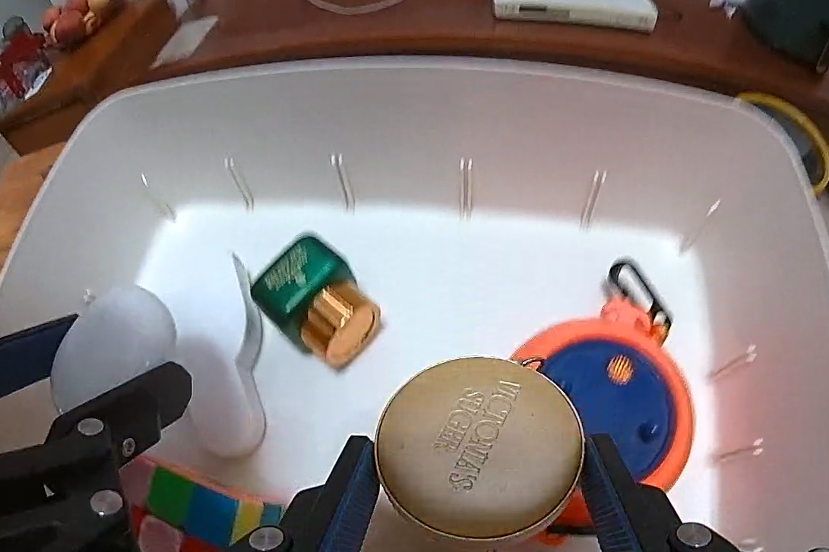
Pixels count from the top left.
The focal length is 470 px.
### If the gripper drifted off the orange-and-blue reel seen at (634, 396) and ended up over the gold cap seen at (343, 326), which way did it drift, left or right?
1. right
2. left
2. left

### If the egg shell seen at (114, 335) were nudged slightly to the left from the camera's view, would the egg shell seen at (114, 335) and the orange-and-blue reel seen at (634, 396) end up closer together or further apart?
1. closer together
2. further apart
2. further apart

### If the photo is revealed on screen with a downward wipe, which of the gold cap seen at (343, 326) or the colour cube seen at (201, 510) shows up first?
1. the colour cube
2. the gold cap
2. the gold cap

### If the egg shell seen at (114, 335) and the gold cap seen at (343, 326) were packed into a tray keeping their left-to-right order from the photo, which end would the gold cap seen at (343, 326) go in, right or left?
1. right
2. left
1. right

